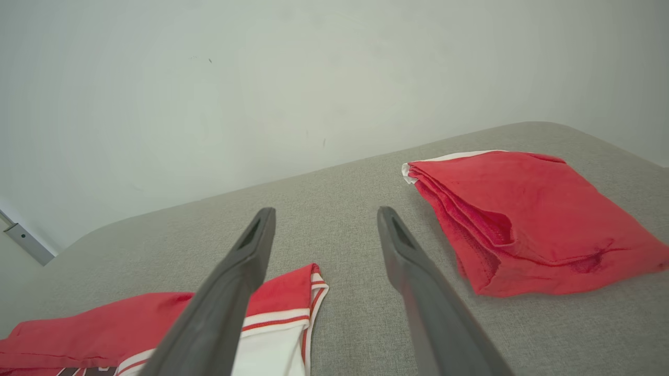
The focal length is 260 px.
In three-dimensional space, how far apart are the sleeve at [272, 344] and the point at [64, 351] in mm? Reply in plain English.
The distance from the sleeve at [272, 344] to the point at [64, 351] is 233mm.
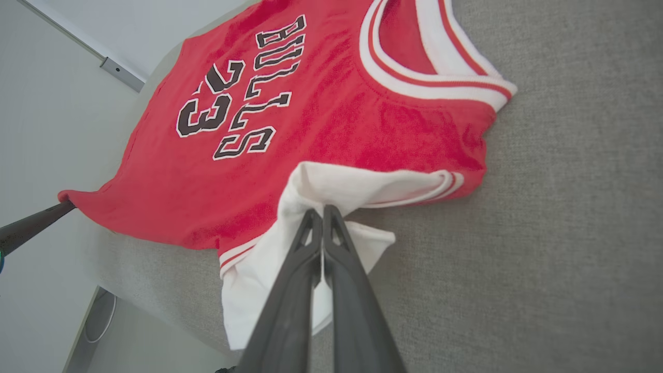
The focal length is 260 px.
In three-dimensional space, how far apart are the point at [387, 198] and the point at [608, 104] in mm? Reply in plain English.
The distance from the point at [387, 198] to the point at [608, 104] is 105mm.
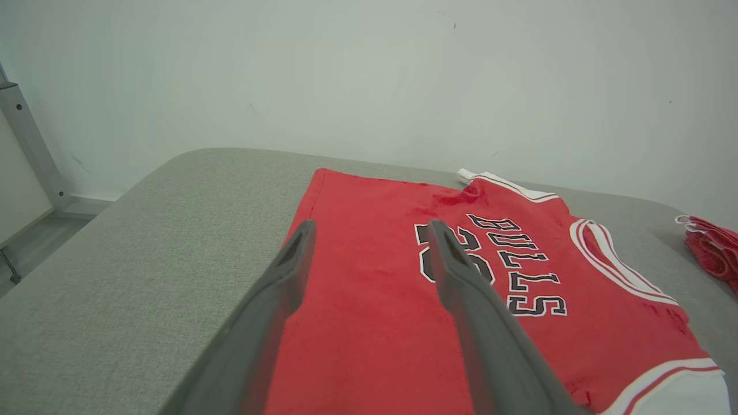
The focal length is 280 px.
In three-dimensional space, how far apart are the point at [491, 98] and the garment at [374, 299] in mm? Reply in plain English.
The distance from the point at [491, 98] to the garment at [374, 299] is 548mm.
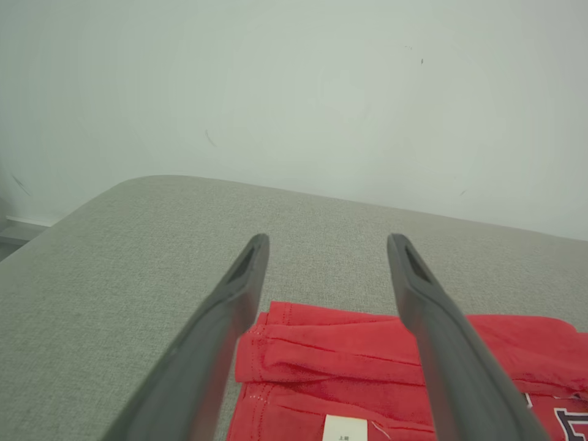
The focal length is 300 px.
In three-dimensional space, how far apart are the point at [106, 65] and the pale wall at [326, 91] in mm? Reply in plain English.
The distance from the point at [106, 65] to the pale wall at [326, 91] is 426mm.
